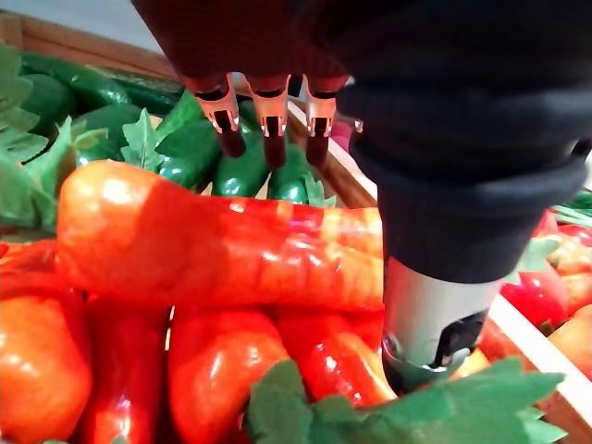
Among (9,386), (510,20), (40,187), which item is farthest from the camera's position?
(40,187)

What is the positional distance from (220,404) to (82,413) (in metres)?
0.04

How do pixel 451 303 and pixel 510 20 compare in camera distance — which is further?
pixel 451 303

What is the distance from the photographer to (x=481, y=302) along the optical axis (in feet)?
0.24

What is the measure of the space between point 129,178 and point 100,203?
0.40 inches

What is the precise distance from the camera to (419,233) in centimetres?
6.4

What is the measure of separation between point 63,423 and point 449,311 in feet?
0.33

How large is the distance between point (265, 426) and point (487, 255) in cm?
7.0

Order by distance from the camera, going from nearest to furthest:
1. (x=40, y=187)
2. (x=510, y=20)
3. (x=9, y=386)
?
(x=510, y=20) → (x=9, y=386) → (x=40, y=187)

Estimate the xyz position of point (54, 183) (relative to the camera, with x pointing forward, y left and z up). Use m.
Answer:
(0.088, 0.079, 0.015)

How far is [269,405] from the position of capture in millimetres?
77

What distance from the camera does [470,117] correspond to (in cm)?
4.5

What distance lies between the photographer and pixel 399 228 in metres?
0.07

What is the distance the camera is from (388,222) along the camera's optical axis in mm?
69

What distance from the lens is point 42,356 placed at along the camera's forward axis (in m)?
0.07

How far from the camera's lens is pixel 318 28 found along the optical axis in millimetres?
56

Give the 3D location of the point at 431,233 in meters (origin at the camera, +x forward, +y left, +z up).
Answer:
(0.063, -0.029, -0.001)

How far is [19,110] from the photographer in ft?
0.46

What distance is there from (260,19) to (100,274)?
0.08 metres

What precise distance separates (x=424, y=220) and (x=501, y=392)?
55mm

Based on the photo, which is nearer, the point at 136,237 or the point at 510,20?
the point at 510,20

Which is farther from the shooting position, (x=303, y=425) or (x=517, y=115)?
(x=303, y=425)

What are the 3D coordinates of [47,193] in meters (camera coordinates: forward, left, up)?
(0.087, 0.079, 0.011)
